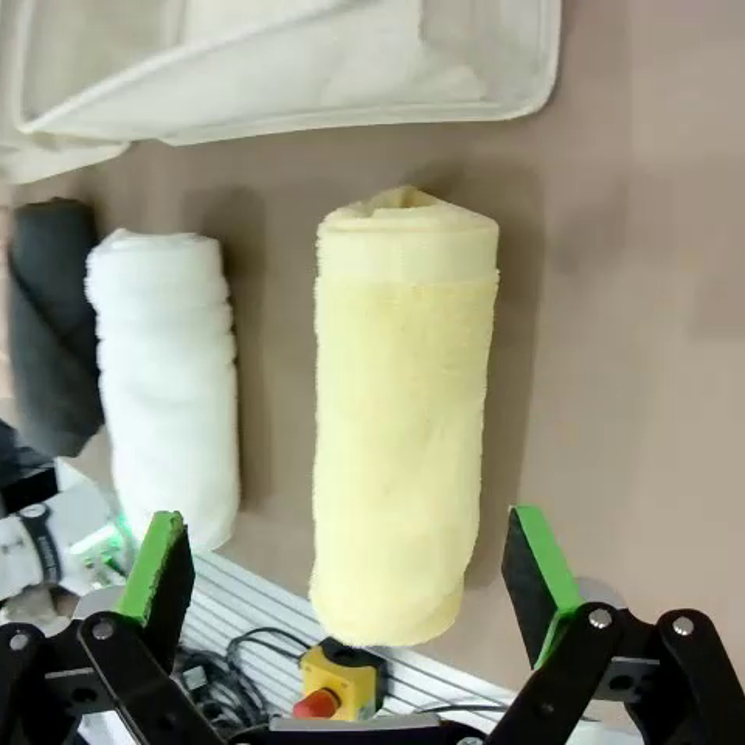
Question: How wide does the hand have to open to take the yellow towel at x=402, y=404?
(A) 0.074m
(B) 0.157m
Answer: A

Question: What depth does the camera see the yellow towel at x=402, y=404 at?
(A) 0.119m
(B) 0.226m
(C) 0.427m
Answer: B

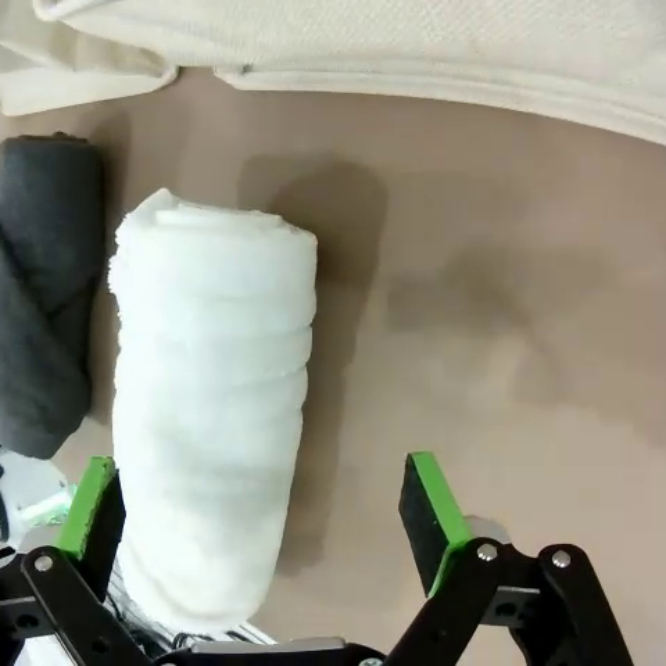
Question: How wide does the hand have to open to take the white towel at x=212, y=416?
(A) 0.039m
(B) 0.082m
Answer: B

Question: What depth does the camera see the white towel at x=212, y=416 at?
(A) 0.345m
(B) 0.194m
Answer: B

